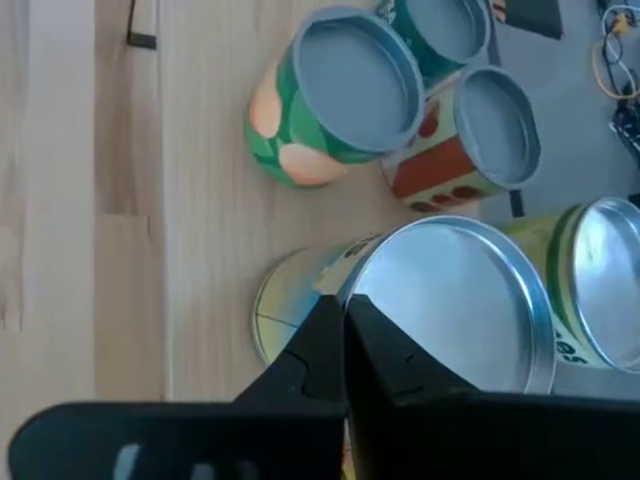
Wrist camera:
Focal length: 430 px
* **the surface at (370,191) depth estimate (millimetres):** 238
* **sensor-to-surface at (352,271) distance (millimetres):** 116
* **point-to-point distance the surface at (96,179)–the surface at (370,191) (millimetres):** 203
